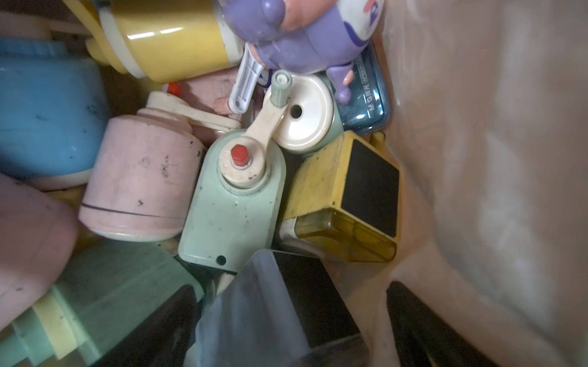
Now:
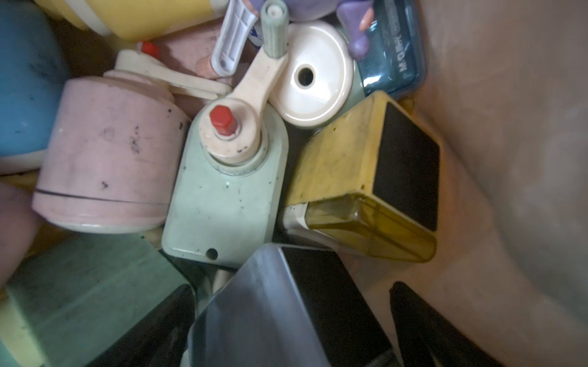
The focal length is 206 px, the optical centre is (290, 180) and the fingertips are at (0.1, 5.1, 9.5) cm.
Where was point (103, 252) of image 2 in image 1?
[127, 256]
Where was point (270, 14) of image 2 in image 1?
[278, 80]
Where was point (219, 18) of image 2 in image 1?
[233, 67]
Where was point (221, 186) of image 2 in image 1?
[231, 204]
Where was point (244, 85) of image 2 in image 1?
[255, 126]
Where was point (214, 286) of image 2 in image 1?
[218, 287]
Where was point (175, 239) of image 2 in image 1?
[190, 247]
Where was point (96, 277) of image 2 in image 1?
[124, 276]
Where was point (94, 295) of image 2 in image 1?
[123, 290]
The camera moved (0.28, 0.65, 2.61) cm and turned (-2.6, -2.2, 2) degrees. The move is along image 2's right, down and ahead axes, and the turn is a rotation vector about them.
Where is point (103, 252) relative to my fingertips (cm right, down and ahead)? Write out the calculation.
In image 1: (127, 256)
Lens distortion: small
Corrected for the turn = (127, 256) rotated by (2.6, 2.2, -2) degrees = (144, 249)
Shift in x = 144 - 103 = 41 px
Pixels from centre = 144 - 290 = -146 px
Depth = (focal length * move right - pixels from centre * move ahead) / shift = (206 * 0.28 - (-146) * 2.61) / 41 = (57.68 - (-381.06)) / 41 = 438.74 / 41 = 10.7 cm
Right of the camera ≈ -9.7 cm
Down from the camera ≈ 3.5 cm
Offset = (right, down, depth) - fingertips = (-9.7, 3.5, 10.7) - (0.1, 5.1, 9.5) = (-9.8, -1.6, 1.2) cm
Would the fingertips close on that exact spot? no
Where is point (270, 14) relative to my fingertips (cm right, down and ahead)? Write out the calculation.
In image 1: (278, 80)
Lens distortion: small
Corrected for the turn = (278, 80) rotated by (2.6, 2.2, -2) degrees = (282, 69)
Shift in y = 69 - 14 = 55 px
Pixels from centre = 69 - 180 = -111 px
Depth = (focal length * move down - pixels from centre * move ahead) / shift = (206 * 0.65 - (-111) * 2.61) / 55 = (133.9 - (-289.71)) / 55 = 423.61 / 55 = 7.7 cm
Right of the camera ≈ -0.8 cm
Down from the camera ≈ -5.8 cm
Offset = (right, down, depth) - fingertips = (-0.8, -5.8, 7.7) - (0.1, 5.1, 9.5) = (-0.9, -10.9, -1.8) cm
Would the fingertips close on that exact spot? no
